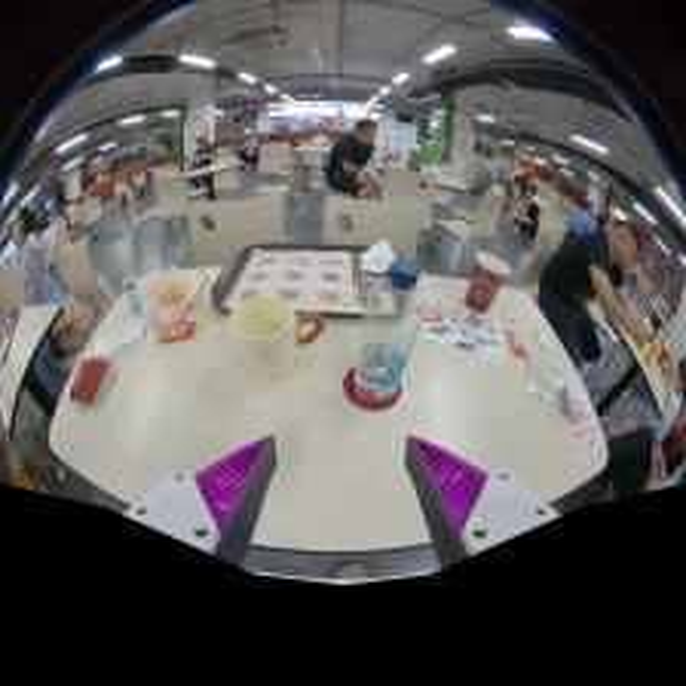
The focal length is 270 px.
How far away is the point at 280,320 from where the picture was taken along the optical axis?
15.75 inches

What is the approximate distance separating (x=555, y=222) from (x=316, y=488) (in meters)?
4.184

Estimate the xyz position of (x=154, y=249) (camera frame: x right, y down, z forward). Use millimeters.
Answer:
(-2217, -1073, 2387)

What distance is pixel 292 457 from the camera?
318 millimetres

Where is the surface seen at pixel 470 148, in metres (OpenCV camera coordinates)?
(3.215, -4.948, 4.880)

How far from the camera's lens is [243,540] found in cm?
7.3

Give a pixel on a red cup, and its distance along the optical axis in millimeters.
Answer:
[485,283], 514 millimeters

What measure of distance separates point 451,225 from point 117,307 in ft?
7.237

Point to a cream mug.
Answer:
(267, 332)

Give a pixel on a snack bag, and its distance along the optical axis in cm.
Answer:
[173,301], 47.1 cm

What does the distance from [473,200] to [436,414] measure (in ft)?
19.827

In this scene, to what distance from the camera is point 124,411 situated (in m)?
0.315

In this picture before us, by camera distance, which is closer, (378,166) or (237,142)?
(378,166)

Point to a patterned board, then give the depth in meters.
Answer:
(301, 277), 0.595 meters

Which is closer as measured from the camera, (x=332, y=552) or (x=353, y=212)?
(x=332, y=552)

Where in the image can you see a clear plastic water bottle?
(384, 338)

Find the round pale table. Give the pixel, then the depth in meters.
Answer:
(338, 445), 0.336 meters

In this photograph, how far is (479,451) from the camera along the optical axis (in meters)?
0.334

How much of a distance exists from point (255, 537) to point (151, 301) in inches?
17.79

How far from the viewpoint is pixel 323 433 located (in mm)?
347

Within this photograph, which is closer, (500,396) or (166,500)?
(166,500)

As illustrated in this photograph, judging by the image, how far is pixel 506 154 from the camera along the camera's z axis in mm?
4614

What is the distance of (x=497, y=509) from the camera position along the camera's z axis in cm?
6.7
